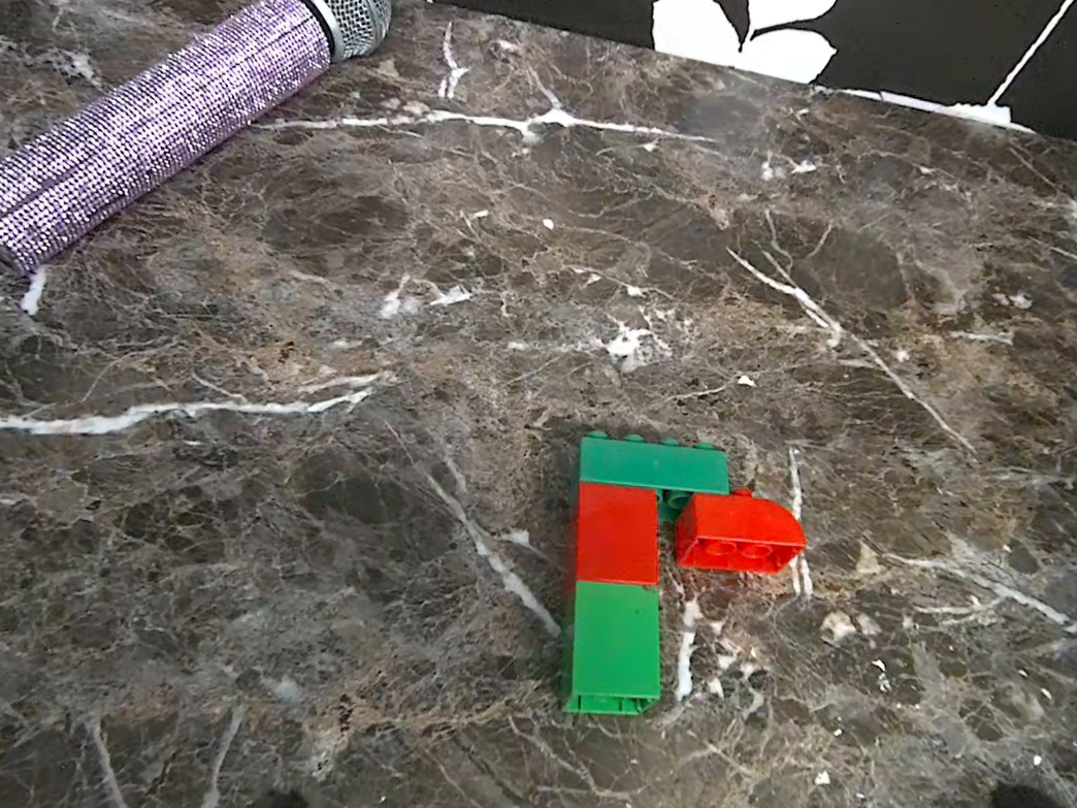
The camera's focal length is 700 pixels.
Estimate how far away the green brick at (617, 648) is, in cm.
25.3
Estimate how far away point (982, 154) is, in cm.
51.1
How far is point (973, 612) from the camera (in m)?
0.32
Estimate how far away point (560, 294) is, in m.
0.36
